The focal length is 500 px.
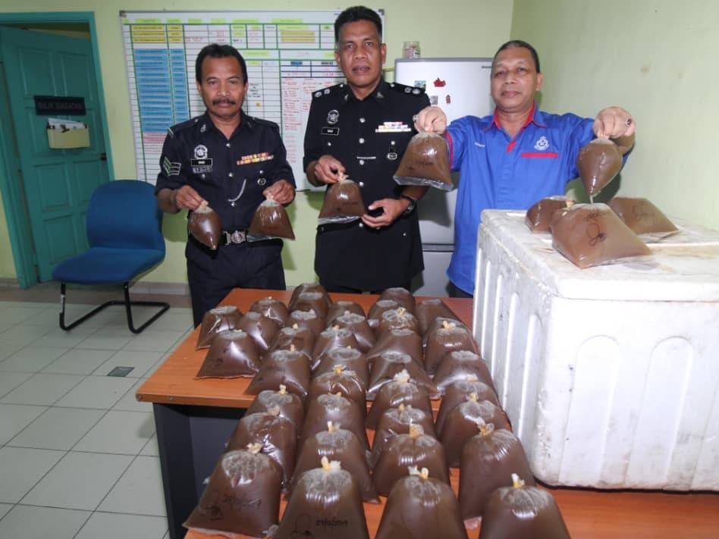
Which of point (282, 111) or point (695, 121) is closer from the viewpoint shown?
point (695, 121)

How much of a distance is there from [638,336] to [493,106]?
8.44 ft

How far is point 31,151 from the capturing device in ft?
14.0

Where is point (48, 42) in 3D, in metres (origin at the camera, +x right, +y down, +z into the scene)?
(-2.77, -2.02, 4.36)

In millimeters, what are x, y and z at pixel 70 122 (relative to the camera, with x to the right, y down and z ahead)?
(-2662, -1354, 4510)

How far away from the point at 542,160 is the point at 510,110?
0.21m

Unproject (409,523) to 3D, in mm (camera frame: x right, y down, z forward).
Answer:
(73, 371, 729)

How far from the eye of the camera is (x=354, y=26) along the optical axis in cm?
191

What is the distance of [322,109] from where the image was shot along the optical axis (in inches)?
87.3

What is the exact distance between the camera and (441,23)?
3.59m

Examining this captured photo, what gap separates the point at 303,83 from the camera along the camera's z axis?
12.2 feet

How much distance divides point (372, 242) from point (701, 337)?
1526 millimetres

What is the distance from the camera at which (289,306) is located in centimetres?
164

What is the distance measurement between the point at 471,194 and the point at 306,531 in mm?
1400

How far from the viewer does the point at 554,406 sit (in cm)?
86

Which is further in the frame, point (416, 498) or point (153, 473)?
point (153, 473)

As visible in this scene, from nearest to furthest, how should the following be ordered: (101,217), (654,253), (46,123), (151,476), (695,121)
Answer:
(654,253) < (695,121) < (151,476) < (101,217) < (46,123)

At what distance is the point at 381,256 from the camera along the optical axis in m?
2.26

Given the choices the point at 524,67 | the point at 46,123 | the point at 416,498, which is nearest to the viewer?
the point at 416,498

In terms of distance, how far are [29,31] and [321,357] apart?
462 centimetres

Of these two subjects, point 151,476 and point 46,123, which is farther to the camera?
point 46,123

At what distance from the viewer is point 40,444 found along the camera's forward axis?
2.27 m

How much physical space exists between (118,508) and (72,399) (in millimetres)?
970
